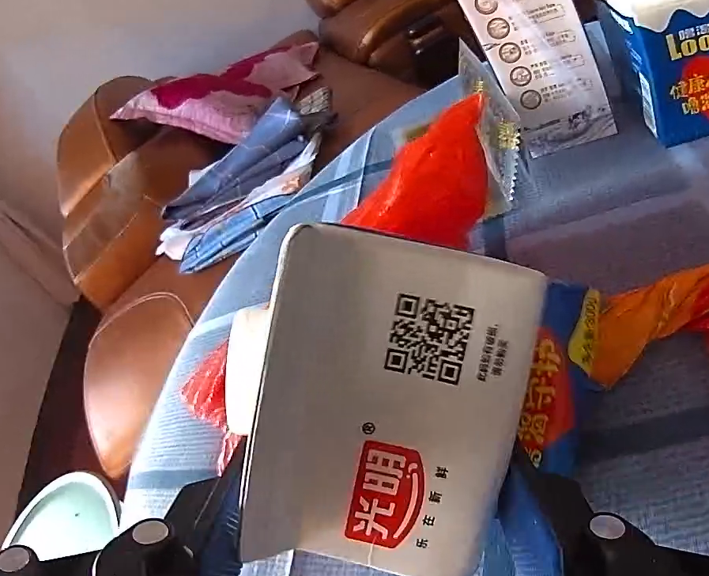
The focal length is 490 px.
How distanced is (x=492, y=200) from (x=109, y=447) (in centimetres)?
91.3

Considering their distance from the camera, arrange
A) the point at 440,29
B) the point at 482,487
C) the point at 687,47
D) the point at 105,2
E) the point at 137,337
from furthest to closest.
1. the point at 105,2
2. the point at 440,29
3. the point at 137,337
4. the point at 687,47
5. the point at 482,487

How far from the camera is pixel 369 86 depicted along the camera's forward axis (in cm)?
117.7

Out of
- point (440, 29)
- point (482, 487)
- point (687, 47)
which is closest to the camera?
point (482, 487)

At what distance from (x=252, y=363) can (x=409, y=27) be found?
1.724 metres

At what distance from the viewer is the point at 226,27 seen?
220.2cm

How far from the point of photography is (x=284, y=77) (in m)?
1.621

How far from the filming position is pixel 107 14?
6.497ft

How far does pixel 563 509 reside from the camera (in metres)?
0.079

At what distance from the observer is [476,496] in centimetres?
9.2

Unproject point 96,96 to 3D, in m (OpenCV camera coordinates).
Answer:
(-0.891, -0.671, 1.430)

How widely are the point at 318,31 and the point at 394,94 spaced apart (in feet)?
4.529

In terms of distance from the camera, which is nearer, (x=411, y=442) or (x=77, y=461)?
(x=411, y=442)

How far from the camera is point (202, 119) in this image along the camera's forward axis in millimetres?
1314

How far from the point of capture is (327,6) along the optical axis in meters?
2.011

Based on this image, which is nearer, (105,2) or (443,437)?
(443,437)

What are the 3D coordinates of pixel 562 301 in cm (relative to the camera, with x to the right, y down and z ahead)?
(5.4, 0.3, 12.0)

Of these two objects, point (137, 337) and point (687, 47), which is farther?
point (137, 337)

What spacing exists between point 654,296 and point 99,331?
1.168m

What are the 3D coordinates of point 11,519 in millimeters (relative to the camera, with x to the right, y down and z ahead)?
(-1284, 827, 1325)

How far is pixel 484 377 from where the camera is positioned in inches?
3.58

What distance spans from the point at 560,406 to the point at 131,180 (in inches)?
48.69

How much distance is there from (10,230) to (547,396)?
2717mm
